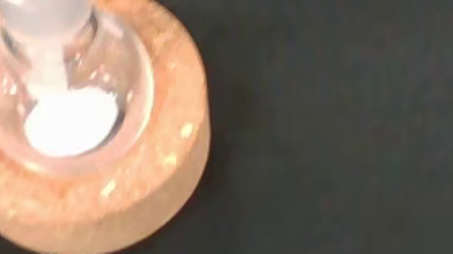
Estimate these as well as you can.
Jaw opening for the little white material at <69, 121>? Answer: 1.7 centimeters
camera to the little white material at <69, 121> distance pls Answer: 27.2 centimeters
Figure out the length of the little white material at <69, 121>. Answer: 2.6 centimeters
